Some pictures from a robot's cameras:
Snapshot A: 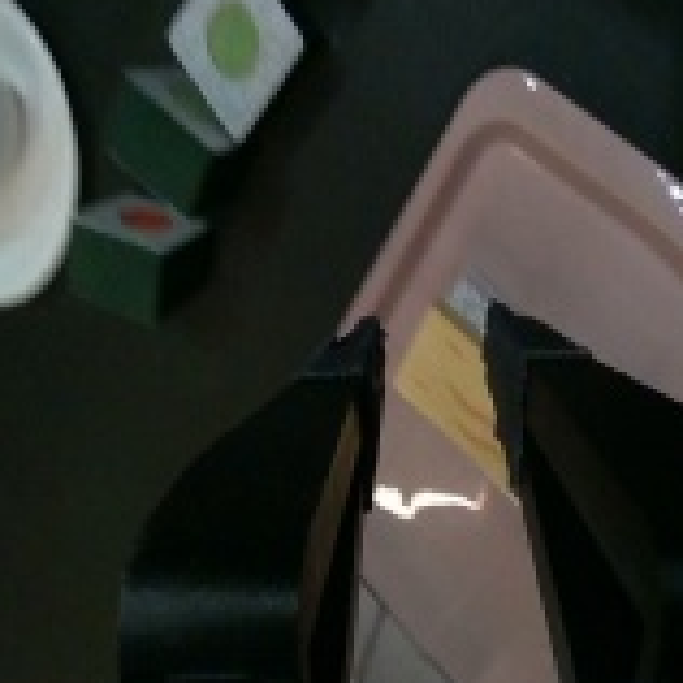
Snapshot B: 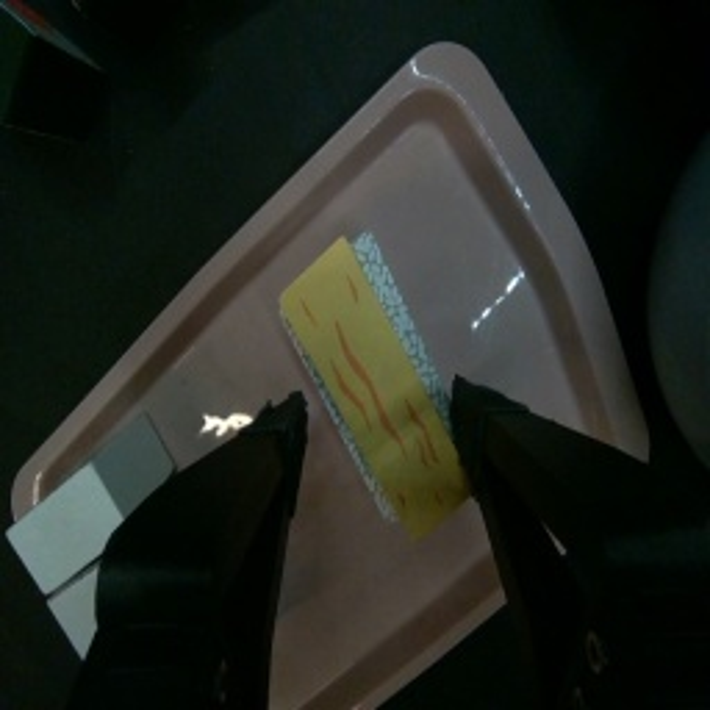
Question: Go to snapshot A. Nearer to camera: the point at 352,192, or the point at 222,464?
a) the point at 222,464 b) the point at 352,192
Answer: a

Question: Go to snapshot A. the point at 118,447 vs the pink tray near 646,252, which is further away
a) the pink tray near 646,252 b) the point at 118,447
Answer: b

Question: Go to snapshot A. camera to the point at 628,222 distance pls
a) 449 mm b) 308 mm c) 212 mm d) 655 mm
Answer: c

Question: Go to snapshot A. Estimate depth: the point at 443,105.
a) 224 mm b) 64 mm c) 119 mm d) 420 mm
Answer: a

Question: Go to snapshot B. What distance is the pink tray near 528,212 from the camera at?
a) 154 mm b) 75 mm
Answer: a

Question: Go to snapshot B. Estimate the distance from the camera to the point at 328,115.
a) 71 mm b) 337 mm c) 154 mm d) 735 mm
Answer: c

